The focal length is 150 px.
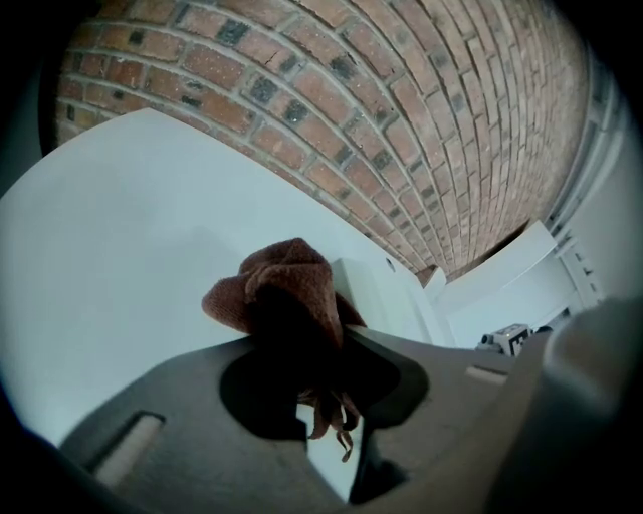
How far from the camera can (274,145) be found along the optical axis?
239mm

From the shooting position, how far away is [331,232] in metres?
0.306

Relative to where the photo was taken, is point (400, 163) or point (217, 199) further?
point (400, 163)

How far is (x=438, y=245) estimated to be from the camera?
2.091ft

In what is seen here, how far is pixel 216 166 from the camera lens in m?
0.175

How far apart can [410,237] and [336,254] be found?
0.428 meters

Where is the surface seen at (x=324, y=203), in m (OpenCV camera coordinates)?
(0.008, -0.127, 0.366)

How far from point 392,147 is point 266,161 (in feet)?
0.864

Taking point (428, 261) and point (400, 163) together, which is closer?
point (400, 163)

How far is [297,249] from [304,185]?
27.3 cm

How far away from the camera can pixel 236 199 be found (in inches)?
6.86

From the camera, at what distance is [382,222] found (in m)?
0.453

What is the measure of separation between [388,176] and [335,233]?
19.7cm

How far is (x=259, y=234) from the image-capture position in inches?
6.86

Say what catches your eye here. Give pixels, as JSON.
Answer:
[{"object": "brown cloth", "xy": [285, 285]}]

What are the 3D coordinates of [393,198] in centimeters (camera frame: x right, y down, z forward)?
(20.0, -15.6, 38.2)

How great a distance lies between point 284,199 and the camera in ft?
0.836

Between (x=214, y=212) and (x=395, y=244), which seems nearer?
(x=214, y=212)
